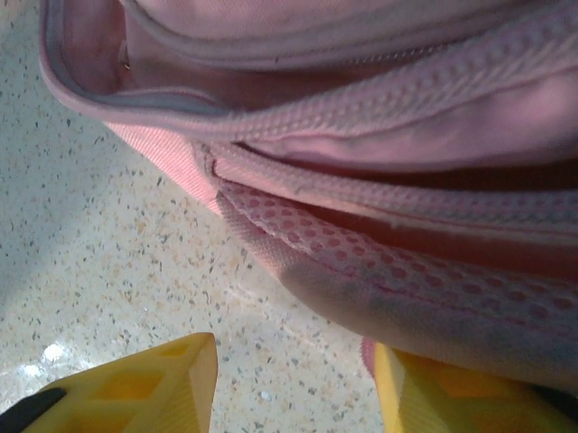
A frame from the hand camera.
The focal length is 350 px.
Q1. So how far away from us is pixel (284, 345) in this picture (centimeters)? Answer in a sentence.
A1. From the viewpoint of this photo, pixel (284, 345) is 13.9 cm away.

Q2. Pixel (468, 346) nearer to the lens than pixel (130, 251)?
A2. Yes.

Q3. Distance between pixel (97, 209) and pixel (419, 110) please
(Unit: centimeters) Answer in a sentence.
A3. In the real scene, pixel (97, 209) and pixel (419, 110) are separated by 16.9 cm, point to point.

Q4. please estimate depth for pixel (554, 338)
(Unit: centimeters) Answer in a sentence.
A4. The photo places pixel (554, 338) at a depth of 6.0 cm.

